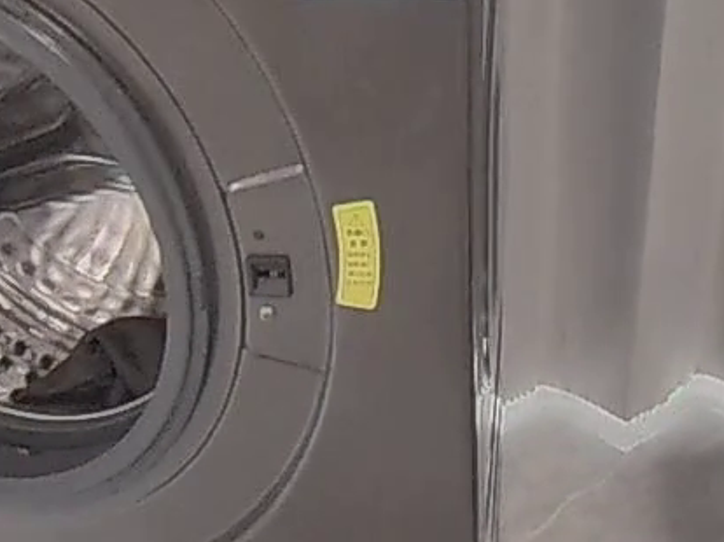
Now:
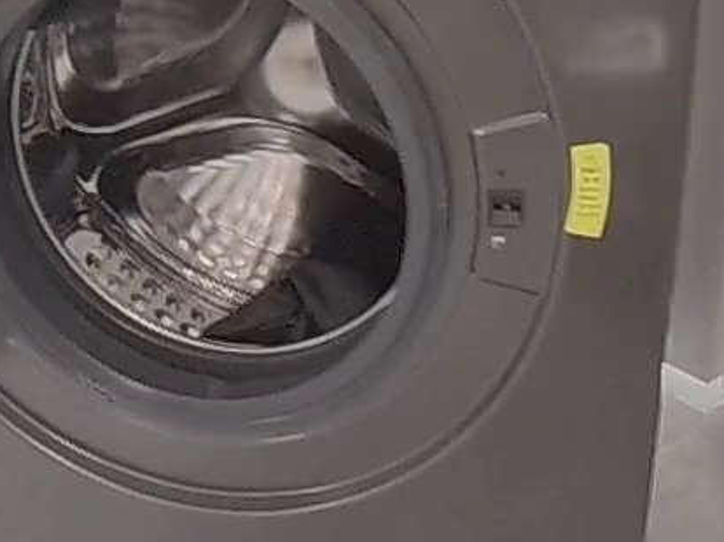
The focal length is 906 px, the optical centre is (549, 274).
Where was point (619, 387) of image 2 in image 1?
[431, 464]
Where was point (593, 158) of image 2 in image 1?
[359, 218]
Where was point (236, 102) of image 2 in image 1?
[76, 135]
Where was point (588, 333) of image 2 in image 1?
[380, 410]
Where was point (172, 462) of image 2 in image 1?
out of view
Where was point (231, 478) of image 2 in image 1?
out of view
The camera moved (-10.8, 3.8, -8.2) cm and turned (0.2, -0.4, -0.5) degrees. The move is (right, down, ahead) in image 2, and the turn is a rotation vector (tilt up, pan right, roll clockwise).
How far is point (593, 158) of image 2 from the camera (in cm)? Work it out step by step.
Same point in image 1: (359, 218)
Lens distortion: small
Corrected for the turn = (359, 218) rotated by (-0.2, 0.4, 0.5) degrees = (366, 220)
Disparity in x = 366 - 593 = -227 px
Pixels from centre = 366 - 549 = -183 px
Depth = (focal length × move right - pixels from centre × move ahead) / disparity = (906 × (-10.8) - (-183) × (-8.2)) / (-227) = (-9784.8 - 1500.6) / (-227) = -11285.4 / (-227) = 49.7 cm
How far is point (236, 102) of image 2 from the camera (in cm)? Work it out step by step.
Same point in image 1: (76, 135)
Lens distortion: too large to triangulate
Estimated depth ≈ 76.6 cm
